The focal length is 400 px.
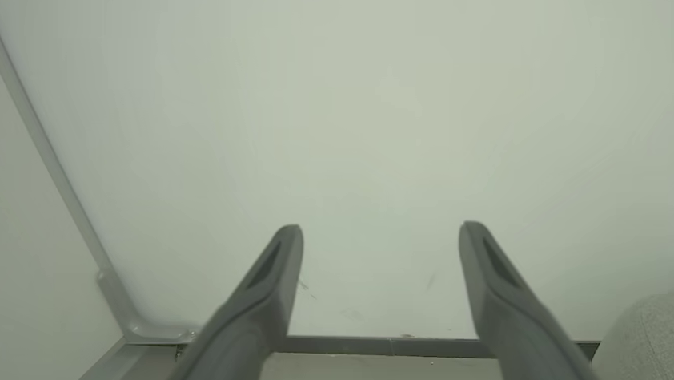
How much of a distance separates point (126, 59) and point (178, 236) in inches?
14.44

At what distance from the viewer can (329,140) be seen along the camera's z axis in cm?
69.7

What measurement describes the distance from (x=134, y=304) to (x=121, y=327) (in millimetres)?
63

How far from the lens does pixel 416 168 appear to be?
2.193 feet

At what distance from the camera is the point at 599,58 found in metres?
0.528

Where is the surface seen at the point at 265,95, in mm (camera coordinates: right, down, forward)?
(-121, -160, 698)

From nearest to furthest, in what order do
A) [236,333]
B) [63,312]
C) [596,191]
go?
[236,333], [596,191], [63,312]

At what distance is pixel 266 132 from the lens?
725 mm

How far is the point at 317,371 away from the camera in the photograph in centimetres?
85.3

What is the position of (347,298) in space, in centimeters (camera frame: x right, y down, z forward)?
(2.3, 23.0, 82.5)

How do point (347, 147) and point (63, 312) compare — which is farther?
point (63, 312)

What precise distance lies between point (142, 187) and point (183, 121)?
0.655 ft

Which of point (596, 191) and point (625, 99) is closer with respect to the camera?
point (625, 99)

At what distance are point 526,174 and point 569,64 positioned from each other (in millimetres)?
168

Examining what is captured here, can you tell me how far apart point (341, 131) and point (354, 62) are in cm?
11.4

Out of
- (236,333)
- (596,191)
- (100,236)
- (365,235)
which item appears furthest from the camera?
(100,236)

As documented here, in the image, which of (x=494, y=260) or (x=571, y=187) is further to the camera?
(x=571, y=187)

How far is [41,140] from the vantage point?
2.860ft

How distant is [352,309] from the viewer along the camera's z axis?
833 mm

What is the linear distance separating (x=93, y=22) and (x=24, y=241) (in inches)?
17.79

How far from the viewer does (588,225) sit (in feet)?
2.037

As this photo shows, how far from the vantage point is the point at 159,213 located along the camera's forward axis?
87.8cm

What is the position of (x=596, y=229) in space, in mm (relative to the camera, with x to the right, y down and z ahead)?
(423, 64, 619)
